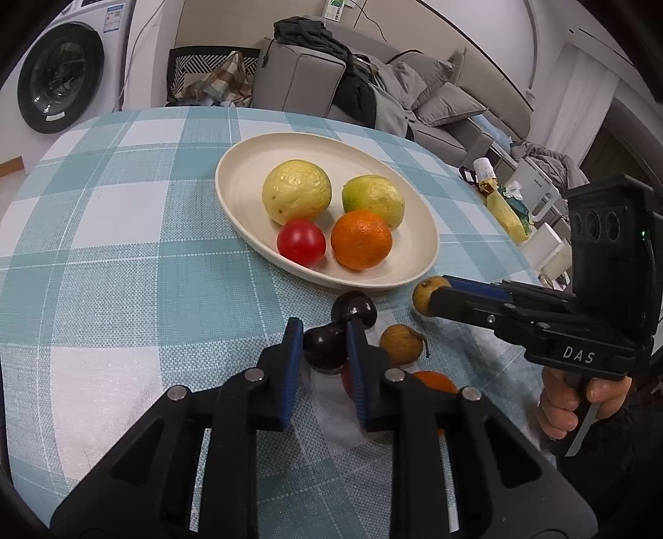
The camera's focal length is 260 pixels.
Depth of the surface at (175, 92) from the viewer in centimeters?
around 103.3 centimeters
What depth would a depth sensor at the camera report for the checked table at (124, 290) in centimeters?
around 11.7 centimeters
Estimate the camera's range to the surface at (127, 154). [centimeters]
around 18.8 centimeters
Is the surface at (485, 257) set back farther from the camera than the surface at (462, 193)?
no
Range to the surface at (352, 223) in centimeters?
around 16.2 centimeters
Please give distance of the checked table at (124, 290) from the surface at (485, 257). [centimeters]
around 36.4 centimeters
how far away is the surface at (123, 273) from the camera in this shot
[centimeters]
around 12.2 centimeters
